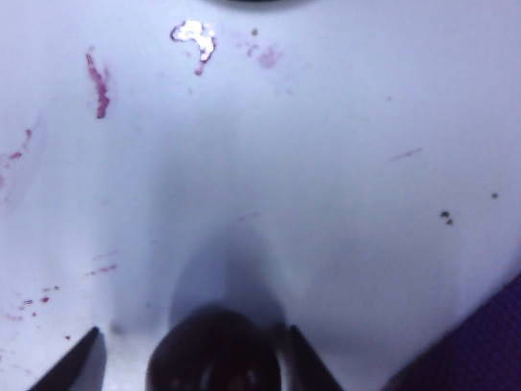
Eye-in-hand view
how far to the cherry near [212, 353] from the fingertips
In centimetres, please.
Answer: 0.9cm
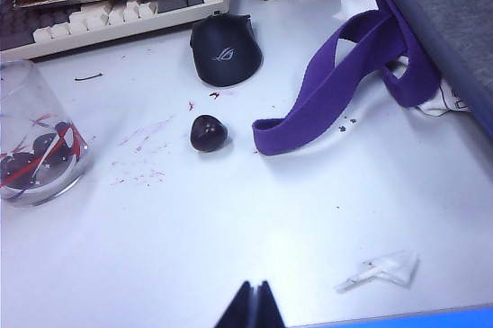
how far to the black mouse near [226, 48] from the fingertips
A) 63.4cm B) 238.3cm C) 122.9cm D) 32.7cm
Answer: D) 32.7cm
